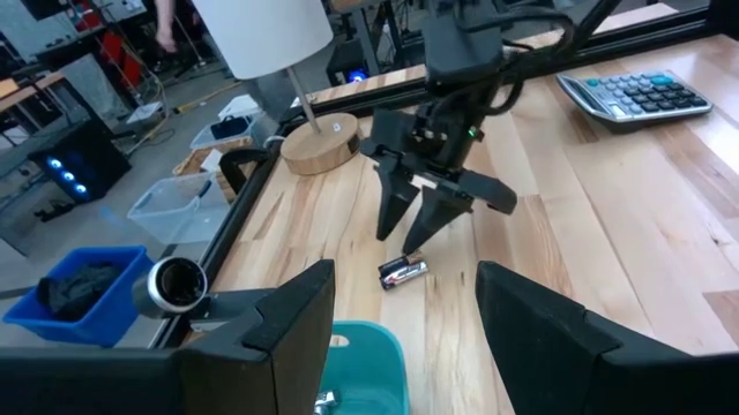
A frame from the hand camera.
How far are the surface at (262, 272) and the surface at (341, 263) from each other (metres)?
The distance is about 0.105 metres.
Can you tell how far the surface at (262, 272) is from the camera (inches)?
It's 18.1 inches away.
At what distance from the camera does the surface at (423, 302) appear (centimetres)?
35.9 centimetres, roughly.
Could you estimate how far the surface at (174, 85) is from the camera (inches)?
200.1 inches.
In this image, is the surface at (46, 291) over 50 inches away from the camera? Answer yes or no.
Yes
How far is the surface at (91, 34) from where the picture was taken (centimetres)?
About 368.5 centimetres.
